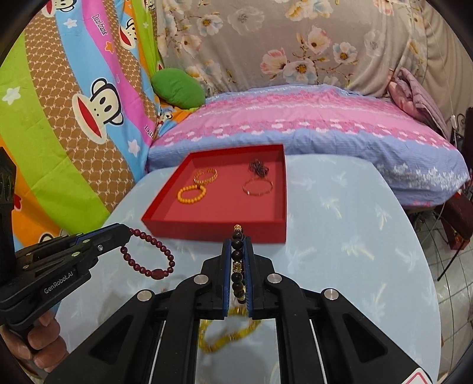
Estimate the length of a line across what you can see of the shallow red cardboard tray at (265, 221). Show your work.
Actual size ≈ 25.1 cm
Opposite edges: (158, 193), (286, 193)
Size in pixels = 286 - 158 = 128 px
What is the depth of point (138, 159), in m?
0.531
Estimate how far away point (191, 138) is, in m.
0.578
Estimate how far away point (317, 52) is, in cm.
76.7
